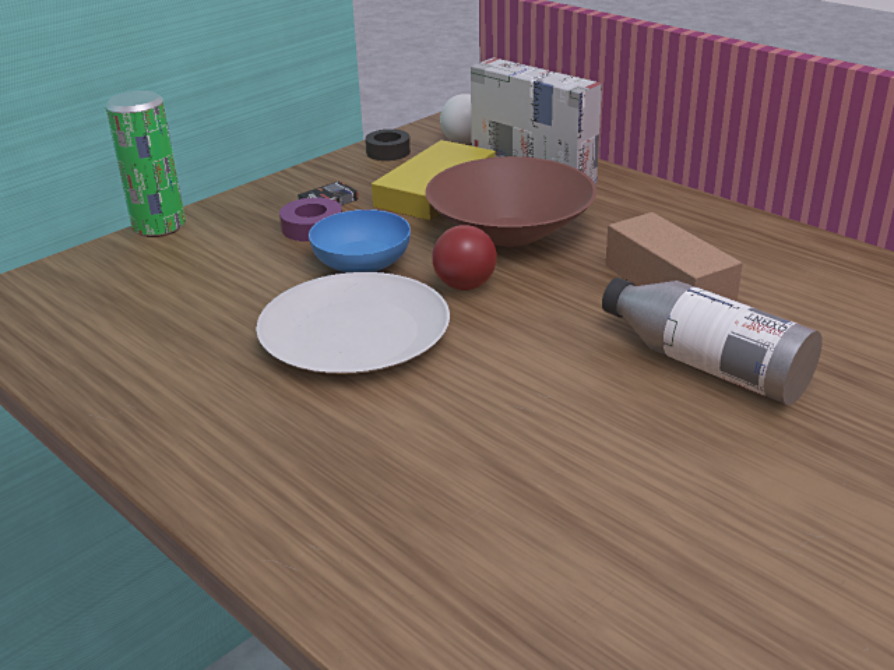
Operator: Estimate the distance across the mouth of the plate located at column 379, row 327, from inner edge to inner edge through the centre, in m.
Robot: 0.153
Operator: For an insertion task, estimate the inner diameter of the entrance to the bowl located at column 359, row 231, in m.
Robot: 0.091
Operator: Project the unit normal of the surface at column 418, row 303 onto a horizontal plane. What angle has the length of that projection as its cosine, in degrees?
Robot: 66
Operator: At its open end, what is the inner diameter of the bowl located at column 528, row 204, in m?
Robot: 0.156
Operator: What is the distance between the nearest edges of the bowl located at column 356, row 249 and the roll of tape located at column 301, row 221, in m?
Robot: 0.016
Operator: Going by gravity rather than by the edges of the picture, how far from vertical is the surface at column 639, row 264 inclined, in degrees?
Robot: 0
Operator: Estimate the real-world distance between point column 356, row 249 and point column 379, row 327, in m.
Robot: 0.142
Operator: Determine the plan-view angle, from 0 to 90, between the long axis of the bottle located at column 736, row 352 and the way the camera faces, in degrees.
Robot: 46
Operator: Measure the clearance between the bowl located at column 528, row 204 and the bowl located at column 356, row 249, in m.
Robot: 0.027
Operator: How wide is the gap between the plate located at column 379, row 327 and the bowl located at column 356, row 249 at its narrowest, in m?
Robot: 0.007
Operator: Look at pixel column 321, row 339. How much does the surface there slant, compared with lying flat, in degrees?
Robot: 0
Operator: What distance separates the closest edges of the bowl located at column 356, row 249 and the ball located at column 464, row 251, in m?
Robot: 0.035
